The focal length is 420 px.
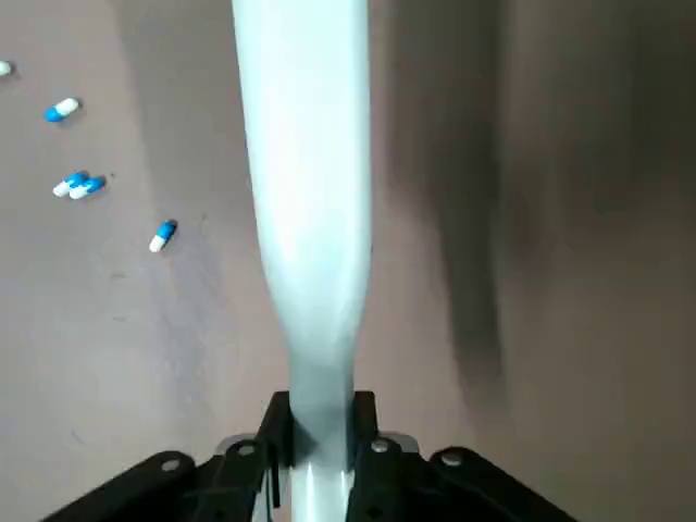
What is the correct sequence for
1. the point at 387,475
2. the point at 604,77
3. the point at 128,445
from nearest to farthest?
the point at 387,475 < the point at 604,77 < the point at 128,445

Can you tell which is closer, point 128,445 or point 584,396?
point 584,396

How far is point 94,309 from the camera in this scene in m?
0.279

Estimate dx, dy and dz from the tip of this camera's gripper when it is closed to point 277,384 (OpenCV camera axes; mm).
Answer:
(-40, 27, 127)

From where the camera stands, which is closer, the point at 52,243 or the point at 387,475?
the point at 387,475

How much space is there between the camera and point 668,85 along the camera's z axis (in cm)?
23.8

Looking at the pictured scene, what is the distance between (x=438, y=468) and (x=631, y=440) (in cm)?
25.6

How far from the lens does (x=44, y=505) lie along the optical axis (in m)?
0.309

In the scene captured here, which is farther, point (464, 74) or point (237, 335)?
point (237, 335)

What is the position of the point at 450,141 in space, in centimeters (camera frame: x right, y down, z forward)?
(6.0, -7.1, 24.8)

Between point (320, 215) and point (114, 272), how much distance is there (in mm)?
216

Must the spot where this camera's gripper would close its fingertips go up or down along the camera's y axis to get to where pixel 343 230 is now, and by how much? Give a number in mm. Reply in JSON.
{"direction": "up", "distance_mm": 64}

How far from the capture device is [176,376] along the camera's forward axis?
11.24 inches

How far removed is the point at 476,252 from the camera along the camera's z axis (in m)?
0.260

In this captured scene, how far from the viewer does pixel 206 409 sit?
289 millimetres

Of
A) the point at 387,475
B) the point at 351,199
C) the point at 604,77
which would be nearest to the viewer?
the point at 387,475

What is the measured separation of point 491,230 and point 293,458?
0.179 meters

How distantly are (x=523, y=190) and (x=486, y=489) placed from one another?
0.201 metres

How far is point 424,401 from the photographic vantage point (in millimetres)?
279

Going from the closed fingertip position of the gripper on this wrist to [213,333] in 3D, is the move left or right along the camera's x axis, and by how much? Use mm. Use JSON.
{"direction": "left", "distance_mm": 81}

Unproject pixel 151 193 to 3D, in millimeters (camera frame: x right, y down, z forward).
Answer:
(-124, -44, 262)

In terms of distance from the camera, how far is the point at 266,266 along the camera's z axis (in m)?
0.124

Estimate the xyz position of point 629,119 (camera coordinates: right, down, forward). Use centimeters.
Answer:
(16.2, -8.4, 24.2)

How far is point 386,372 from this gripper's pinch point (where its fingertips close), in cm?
12.6

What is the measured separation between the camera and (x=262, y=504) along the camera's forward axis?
4.06 inches

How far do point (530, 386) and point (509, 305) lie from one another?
5.8 centimetres

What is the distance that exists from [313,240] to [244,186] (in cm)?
15.8
